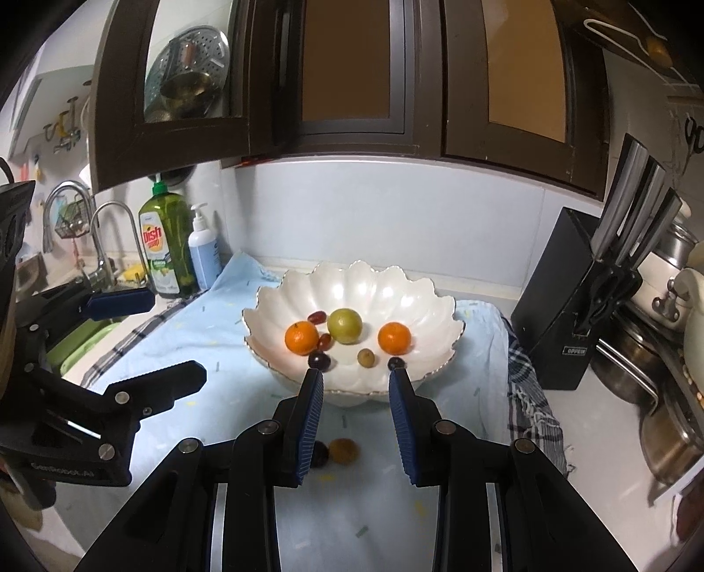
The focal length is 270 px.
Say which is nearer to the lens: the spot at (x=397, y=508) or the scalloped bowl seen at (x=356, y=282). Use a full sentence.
Between the spot at (x=397, y=508) and the scalloped bowl seen at (x=356, y=282), the one that comes first in depth is the spot at (x=397, y=508).
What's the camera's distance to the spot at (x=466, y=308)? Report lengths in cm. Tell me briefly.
The spot at (x=466, y=308) is at a depth of 40.5 centimetres.
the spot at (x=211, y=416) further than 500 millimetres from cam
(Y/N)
N.
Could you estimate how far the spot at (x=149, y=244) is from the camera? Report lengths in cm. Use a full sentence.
From the lens, the spot at (x=149, y=244) is about 41.9 centimetres away.
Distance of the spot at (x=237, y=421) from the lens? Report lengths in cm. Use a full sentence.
The distance between the lens and the spot at (x=237, y=421) is 25.7 centimetres.
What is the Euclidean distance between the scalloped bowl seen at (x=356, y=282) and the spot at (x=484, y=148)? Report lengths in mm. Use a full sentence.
A straight line from the scalloped bowl seen at (x=356, y=282) to the spot at (x=484, y=148) would be 330 millimetres long.
